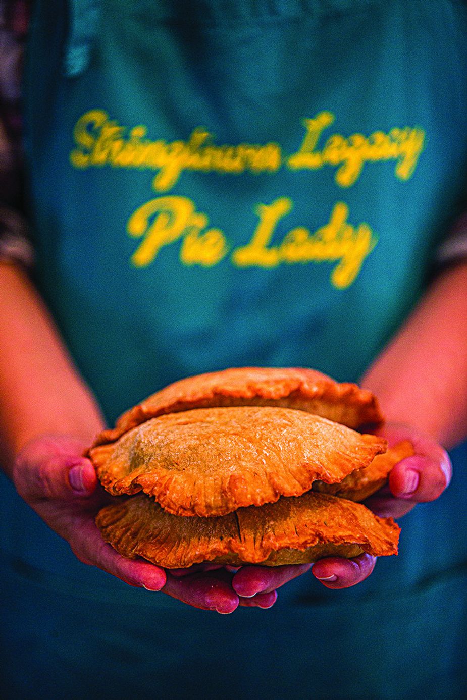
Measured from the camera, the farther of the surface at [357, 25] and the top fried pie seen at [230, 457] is the surface at [357, 25].
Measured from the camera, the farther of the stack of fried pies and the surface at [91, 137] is the surface at [91, 137].
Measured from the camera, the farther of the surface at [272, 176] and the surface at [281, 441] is the surface at [272, 176].
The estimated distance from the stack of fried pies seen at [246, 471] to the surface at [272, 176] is 27 cm.
